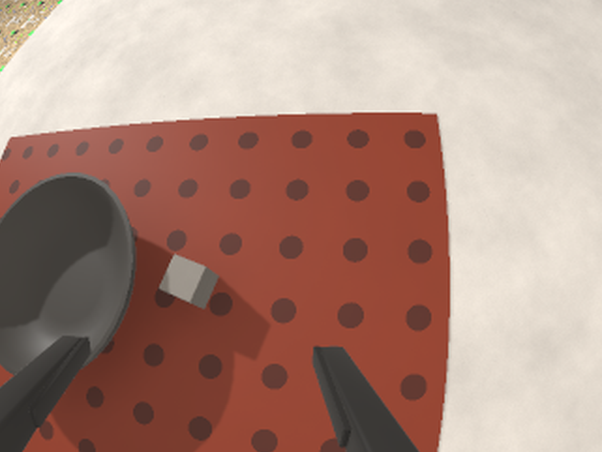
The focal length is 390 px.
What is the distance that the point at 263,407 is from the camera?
0.635ft

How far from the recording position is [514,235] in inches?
8.16

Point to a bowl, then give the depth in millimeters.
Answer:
(57, 271), 238 millimeters

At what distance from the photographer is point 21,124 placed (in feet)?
1.028

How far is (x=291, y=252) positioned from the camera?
0.735 ft

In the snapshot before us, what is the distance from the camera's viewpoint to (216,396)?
19.9cm

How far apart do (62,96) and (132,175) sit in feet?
0.501

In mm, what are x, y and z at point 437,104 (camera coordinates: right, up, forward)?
(96, 81, 247)

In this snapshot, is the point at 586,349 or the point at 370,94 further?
the point at 370,94

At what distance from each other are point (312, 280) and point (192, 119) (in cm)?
15.2

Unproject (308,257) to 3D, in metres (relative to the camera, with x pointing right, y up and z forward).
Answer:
(0.004, -0.018, 0.221)

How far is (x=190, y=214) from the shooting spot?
24.3 cm

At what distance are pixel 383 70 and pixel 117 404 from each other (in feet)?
0.949

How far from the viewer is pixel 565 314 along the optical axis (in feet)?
0.609

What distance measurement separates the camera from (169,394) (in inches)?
7.94

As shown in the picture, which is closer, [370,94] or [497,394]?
[497,394]

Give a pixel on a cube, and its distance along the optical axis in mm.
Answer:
(188,282), 203 mm
